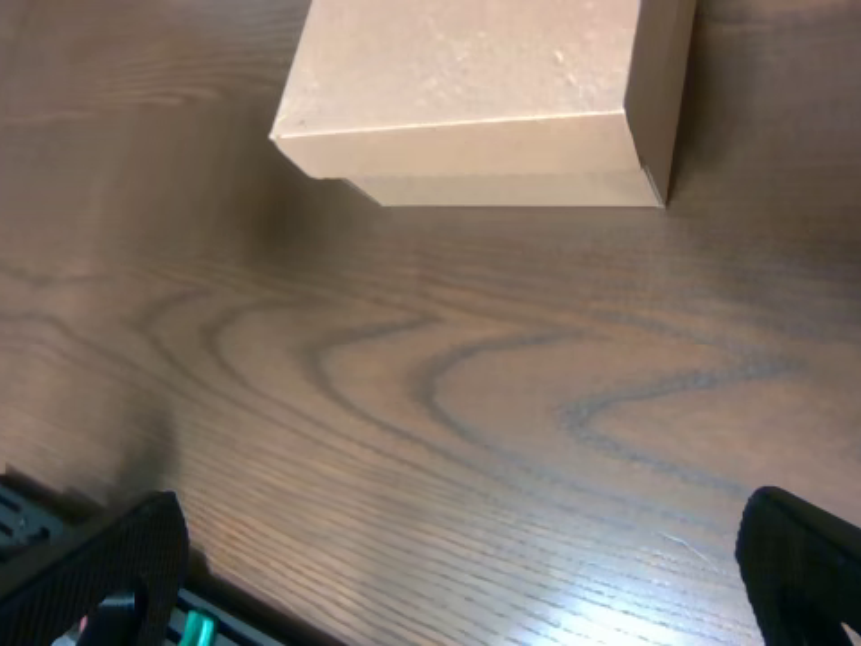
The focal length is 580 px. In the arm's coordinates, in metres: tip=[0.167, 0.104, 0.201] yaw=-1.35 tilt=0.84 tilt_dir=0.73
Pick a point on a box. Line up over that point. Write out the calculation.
Box: pixel (467, 101)
Going straight down, the gripper lands at: (674, 506)
Error right in the picture ≈ -0.055 m
Error up in the picture ≈ 0.173 m
Picture right, in the arm's axes = (cos(yaw), sin(yaw)) = (cos(-1.35), sin(-1.35)) = (0.219, -0.976)
Picture up, in the arm's axes = (-sin(yaw), cos(yaw)) = (0.976, 0.219)
Move = error right × picture right + error up × picture up = -0.055 × (0.219, -0.976) + 0.173 × (0.976, 0.219) = (0.157, 0.092) m
Goal = tip + move = (0.167, 0.104) + (0.157, 0.092) = (0.324, 0.196) m
Distance to move = √(0.157² + 0.092²) = 0.182 m
Lined up before moving (within 0.02 m)? 0.182 ≥ 0.02, so no
